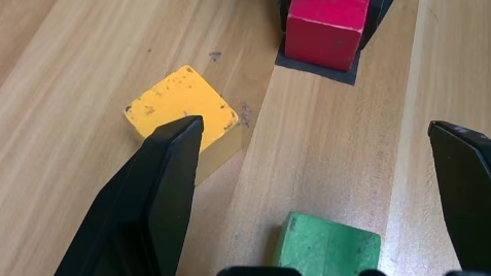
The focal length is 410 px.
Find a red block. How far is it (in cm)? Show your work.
Position in the image: (325, 22)
Opposite edges: (289, 8), (364, 24)
Apparent size = √((364 - 289)² + (24 - 8)²) = 77 px
Actual size ≈ 3.9 cm
Depth = focal length × actual size / apparent size = 410 × 3.9 / 77 = 20.8 cm
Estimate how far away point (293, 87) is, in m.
0.235
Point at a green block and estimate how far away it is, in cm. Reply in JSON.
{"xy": [323, 248], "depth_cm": 16.0}
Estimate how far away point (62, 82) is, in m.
0.221
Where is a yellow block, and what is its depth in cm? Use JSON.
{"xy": [183, 94], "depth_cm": 18.4}
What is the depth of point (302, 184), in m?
0.210
